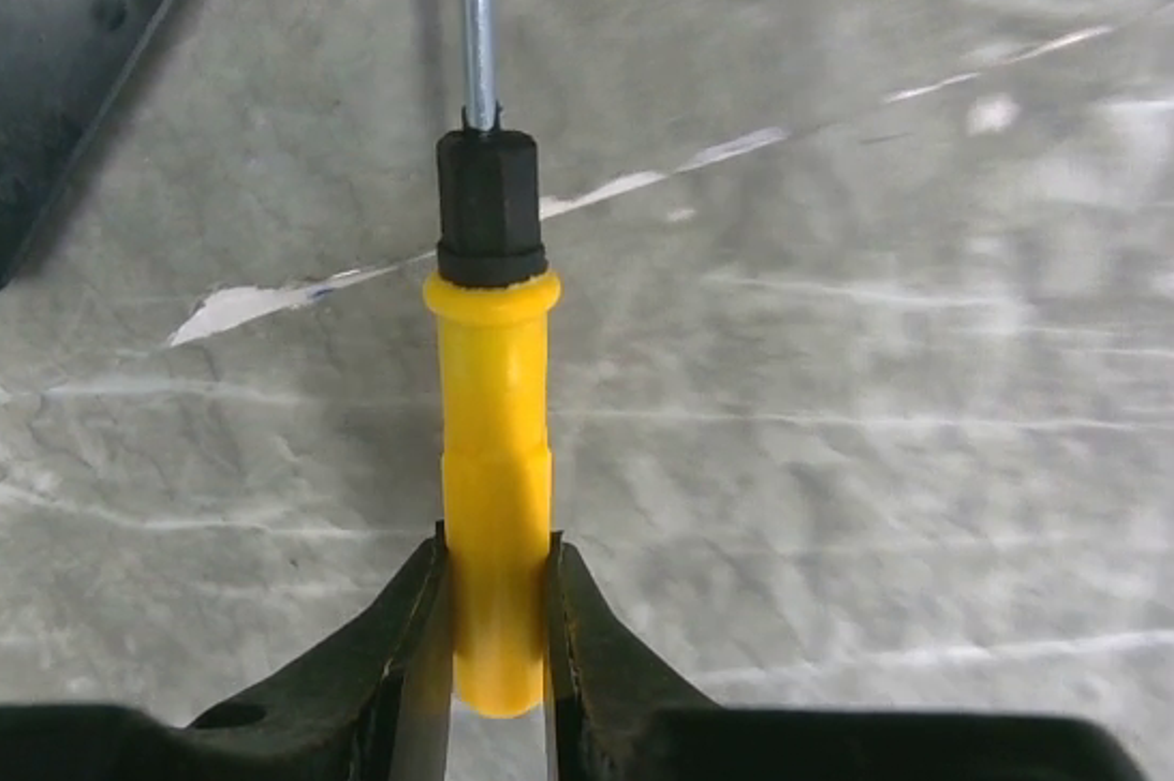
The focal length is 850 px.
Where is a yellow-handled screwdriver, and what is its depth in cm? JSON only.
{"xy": [492, 290], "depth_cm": 11.3}
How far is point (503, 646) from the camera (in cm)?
14.0
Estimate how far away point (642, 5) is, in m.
0.129
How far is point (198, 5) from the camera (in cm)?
11.6
